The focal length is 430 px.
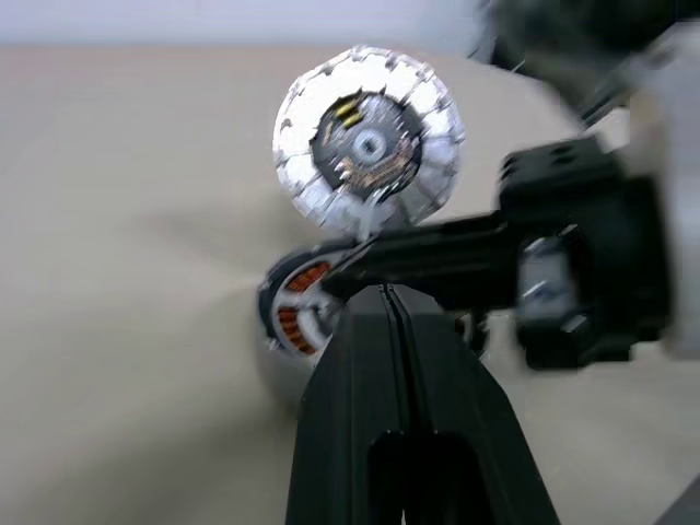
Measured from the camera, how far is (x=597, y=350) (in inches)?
4.30

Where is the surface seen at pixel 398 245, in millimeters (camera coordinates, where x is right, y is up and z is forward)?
(16, 8, 145)

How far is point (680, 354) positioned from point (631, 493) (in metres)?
0.066

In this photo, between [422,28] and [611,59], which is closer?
[611,59]

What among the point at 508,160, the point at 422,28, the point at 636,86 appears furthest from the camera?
the point at 422,28

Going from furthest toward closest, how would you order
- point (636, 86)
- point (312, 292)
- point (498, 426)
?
point (312, 292) → point (636, 86) → point (498, 426)

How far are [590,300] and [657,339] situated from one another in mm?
21

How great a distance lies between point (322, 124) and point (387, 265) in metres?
0.096

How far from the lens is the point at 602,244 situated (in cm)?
10.4

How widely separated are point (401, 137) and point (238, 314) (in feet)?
0.370

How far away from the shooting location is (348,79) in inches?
7.94

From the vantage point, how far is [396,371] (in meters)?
0.066

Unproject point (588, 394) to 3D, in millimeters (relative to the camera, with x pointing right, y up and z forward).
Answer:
(96, -50, 173)

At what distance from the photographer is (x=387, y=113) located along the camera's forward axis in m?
0.205

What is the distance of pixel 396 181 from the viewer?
8.20 inches

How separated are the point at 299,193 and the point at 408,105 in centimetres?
6.6

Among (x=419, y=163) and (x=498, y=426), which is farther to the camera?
(x=419, y=163)

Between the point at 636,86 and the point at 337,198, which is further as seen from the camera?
the point at 337,198

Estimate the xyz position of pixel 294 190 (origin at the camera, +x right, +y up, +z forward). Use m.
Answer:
(-0.027, 0.038, 0.208)

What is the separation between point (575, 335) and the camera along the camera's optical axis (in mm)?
103

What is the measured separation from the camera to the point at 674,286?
9.9cm

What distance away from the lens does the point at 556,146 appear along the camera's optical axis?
0.430 feet

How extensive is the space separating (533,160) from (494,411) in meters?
0.091
